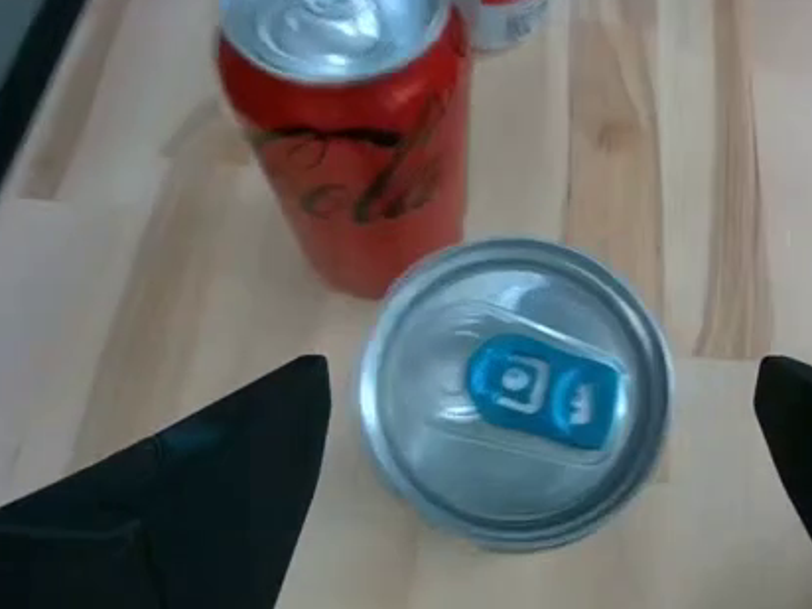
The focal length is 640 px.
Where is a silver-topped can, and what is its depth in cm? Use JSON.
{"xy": [517, 371], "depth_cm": 10.5}
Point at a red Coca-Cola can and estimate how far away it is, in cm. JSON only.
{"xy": [341, 38], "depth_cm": 14.7}
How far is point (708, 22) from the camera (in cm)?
31.9
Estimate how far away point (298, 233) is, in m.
0.21
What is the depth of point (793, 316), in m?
0.26
